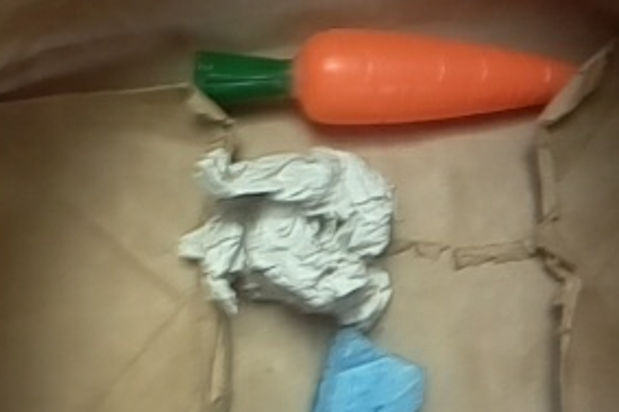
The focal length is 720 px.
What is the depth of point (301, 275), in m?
0.194
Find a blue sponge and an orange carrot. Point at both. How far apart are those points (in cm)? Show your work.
Blue sponge: pixel (367, 408), depth ≈ 20.6 cm
Orange carrot: pixel (352, 77), depth ≈ 21.6 cm
Gap across the image ≈ 9.8 cm
Depth gap = 21.6 − 20.6 = 1.0 cm
Straight-line distance = √(gap across the image² + depth gap²) = √(9.8² + 1.0²) = 9.9 cm
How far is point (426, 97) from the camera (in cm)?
21.7
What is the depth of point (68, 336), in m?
0.234
